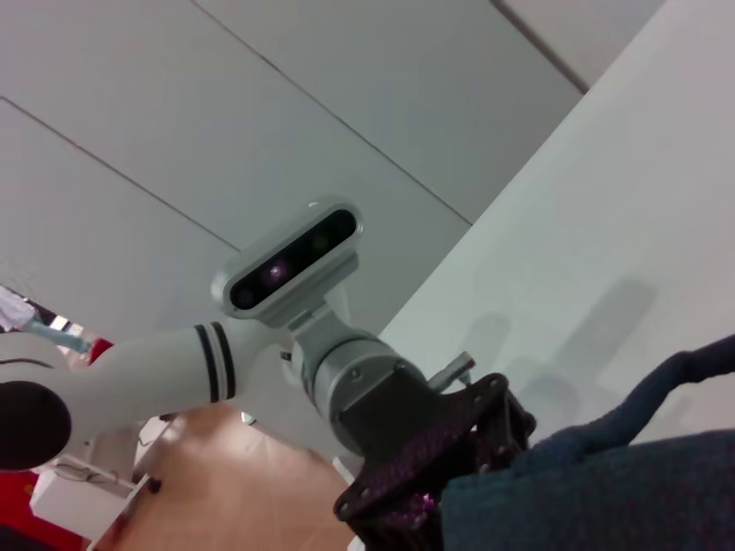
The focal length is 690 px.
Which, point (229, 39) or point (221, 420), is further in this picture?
point (221, 420)

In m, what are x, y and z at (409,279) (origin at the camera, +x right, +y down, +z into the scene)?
(0.074, 0.000, 1.499)

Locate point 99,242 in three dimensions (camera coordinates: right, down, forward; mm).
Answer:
(-518, -69, 1315)

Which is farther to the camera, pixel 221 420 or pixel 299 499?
pixel 221 420

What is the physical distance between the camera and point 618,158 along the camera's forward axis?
66.8 cm

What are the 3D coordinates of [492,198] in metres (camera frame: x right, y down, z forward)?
(0.245, -0.171, 1.454)

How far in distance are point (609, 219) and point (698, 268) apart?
0.411ft

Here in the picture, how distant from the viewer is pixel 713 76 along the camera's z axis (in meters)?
0.630

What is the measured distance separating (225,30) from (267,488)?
1807mm

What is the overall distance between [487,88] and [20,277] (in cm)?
94.6

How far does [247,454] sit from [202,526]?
1.054 feet

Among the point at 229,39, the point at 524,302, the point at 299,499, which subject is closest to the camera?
the point at 524,302

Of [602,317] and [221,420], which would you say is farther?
[221,420]

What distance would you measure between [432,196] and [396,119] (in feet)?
0.602

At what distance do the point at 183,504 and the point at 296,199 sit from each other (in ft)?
7.128

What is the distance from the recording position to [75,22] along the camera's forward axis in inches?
44.73

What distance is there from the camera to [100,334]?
55.58 inches

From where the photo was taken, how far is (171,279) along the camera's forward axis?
1.383 meters

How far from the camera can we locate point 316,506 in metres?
2.213

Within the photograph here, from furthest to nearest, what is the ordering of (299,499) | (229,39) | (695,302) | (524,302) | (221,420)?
(221,420)
(299,499)
(229,39)
(524,302)
(695,302)

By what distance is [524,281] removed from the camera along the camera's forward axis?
66.7 cm

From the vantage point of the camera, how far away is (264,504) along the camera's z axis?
2481mm

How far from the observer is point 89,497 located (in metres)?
3.380
